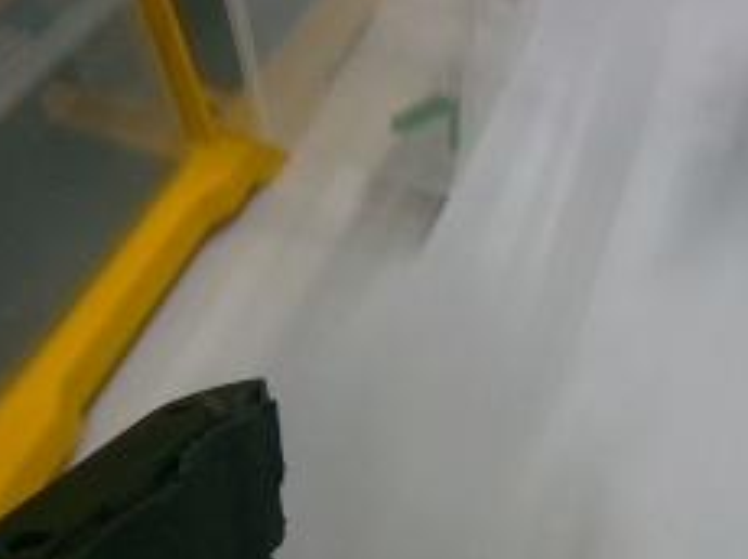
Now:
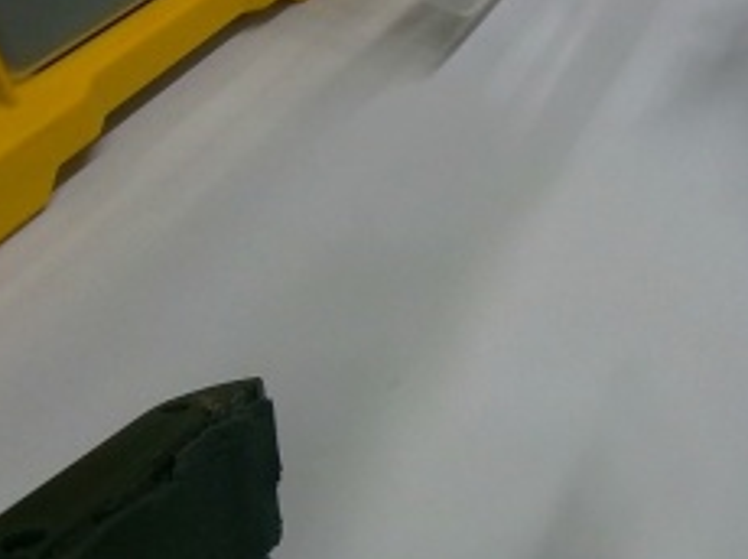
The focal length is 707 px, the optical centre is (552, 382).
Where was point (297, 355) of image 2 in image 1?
out of view
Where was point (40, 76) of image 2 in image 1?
[1, 403]
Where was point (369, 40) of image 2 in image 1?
[348, 219]
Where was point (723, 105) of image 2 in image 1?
[740, 215]
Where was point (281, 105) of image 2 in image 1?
[266, 332]
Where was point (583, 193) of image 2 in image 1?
[606, 375]
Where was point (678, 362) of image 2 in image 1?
out of view
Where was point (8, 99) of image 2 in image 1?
out of view
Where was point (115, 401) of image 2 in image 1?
out of view
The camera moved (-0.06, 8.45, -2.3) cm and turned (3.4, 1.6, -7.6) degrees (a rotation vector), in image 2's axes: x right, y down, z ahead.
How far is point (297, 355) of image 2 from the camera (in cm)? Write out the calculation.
Match in image 1: out of view, so can't triangulate
Depth by eye ≈ 19.7 cm
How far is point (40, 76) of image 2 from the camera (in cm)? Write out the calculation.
Match in image 1: (1, 403)
Lens distortion: small
With the camera's turn undone = (1, 403) rotated by (-3.4, -1.6, 7.6) degrees = (-32, 370)
Disparity in y = 370 − 76 = 294 px
Pixels from centre = 370 − 382 = -12 px
Depth = (focal length × move down − pixels from centre × move ahead) / disparity = (707 × 8.45 − (-12) × (-2.3)) / 294 = (5974.15 − 27.6) / 294 = 5946.55 / 294 = 20.2 cm
